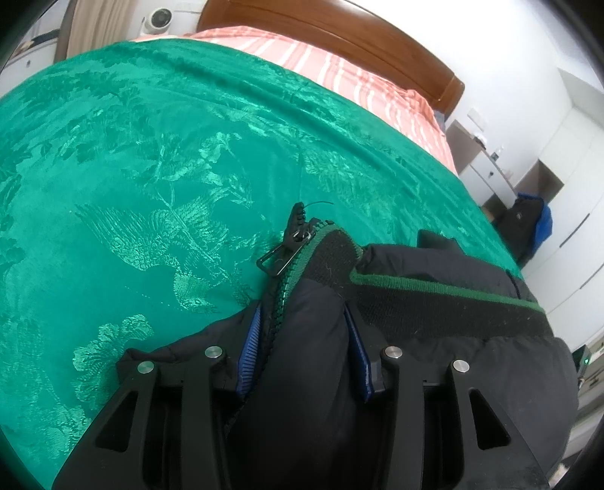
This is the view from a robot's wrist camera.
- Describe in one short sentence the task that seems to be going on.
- The gripper seems to be handling a dark zippered jacket, perhaps to fold it.
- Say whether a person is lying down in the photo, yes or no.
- No, nobody is visible.
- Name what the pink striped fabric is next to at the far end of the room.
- The brown wooden headboard
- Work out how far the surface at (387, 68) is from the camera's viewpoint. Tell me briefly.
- Around 110.7 centimeters.
